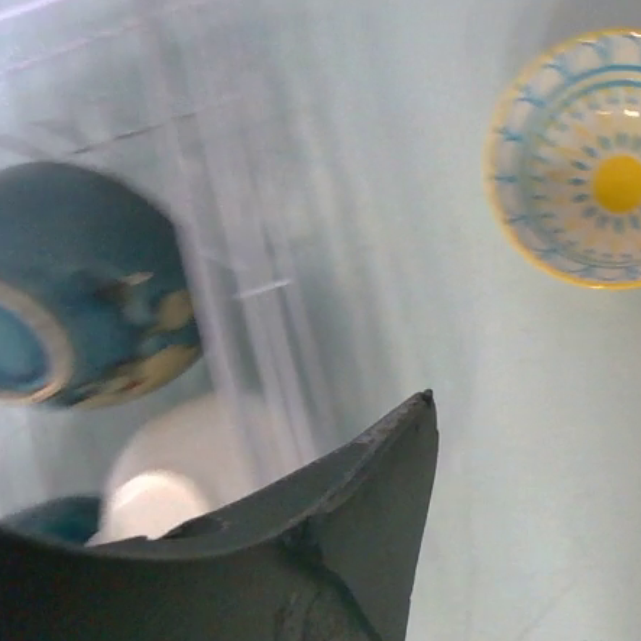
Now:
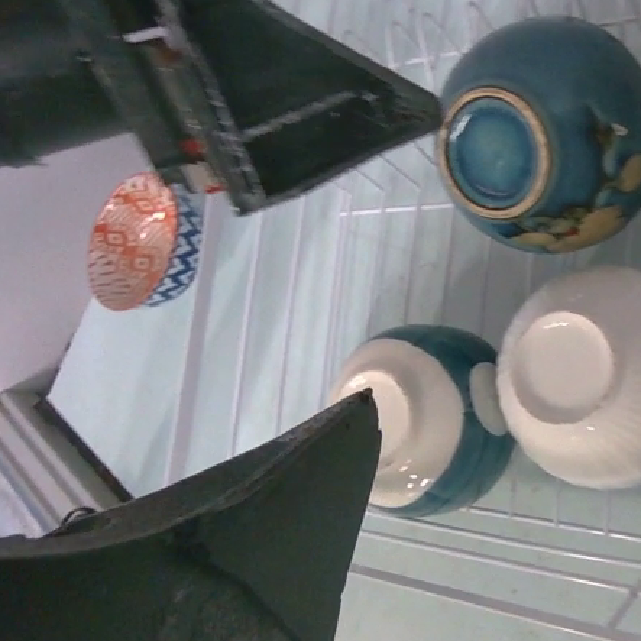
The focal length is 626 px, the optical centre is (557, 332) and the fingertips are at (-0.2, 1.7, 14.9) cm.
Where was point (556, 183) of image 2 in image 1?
[83, 353]
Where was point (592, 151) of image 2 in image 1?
[108, 311]
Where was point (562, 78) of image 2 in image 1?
[39, 248]
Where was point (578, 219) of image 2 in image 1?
[131, 372]
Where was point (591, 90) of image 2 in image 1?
[82, 250]
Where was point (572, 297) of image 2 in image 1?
[155, 449]
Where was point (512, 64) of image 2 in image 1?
out of view
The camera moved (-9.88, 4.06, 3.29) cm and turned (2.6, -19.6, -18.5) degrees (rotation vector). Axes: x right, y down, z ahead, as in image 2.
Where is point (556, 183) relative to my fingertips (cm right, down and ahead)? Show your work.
In image 1: (83, 353)
Lens distortion: small
Corrected for the turn = (83, 353) rotated by (-2.6, 19.6, 18.5) degrees = (367, 280)
Shift in x = 367 - 556 = -189 px
Pixels from centre = 367 - 557 = -190 px
Depth = (focal length · move right - pixels from centre · move ahead) / shift = (626 · (-9.88) - (-190) · 3.29) / (-189) = (-6184.88 - (-625.1)) / (-189) = -5559.78 / (-189) = 29.4 cm
Right of the camera = (x - centre x) · depth / focal length = (556 - 557) · 29.4 / 626 = 0.0 cm
Down from the camera = (y - centre y) · depth / focal length = (183 - 332) · 29.4 / 626 = -7.0 cm
From the fingertips = (right, down, depth) - fingertips = (0.0, -7.0, 29.4) - (-0.2, 1.7, 14.9) = (0.2, -8.7, 14.5) cm
Between the fingers? no
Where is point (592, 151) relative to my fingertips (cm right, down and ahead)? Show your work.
In image 1: (108, 311)
Lens distortion: small
Corrected for the turn = (108, 311) rotated by (-2.6, 19.6, 18.5) degrees = (395, 252)
Shift in x = 395 - 592 = -197 px
Pixels from centre = 395 - 557 = -162 px
Depth = (focal length · move right - pixels from centre · move ahead) / shift = (626 · (-9.88) - (-162) · 3.29) / (-197) = (-6184.88 - (-532.98)) / (-197) = -5651.9 / (-197) = 28.7 cm
Right of the camera = (x - centre x) · depth / focal length = (592 - 557) · 28.7 / 626 = 1.6 cm
Down from the camera = (y - centre y) · depth / focal length = (151 - 332) · 28.7 / 626 = -8.3 cm
From the fingertips = (right, down, depth) - fingertips = (1.6, -8.3, 28.7) - (-0.2, 1.7, 14.9) = (1.8, -10.0, 13.8) cm
Between the fingers? no
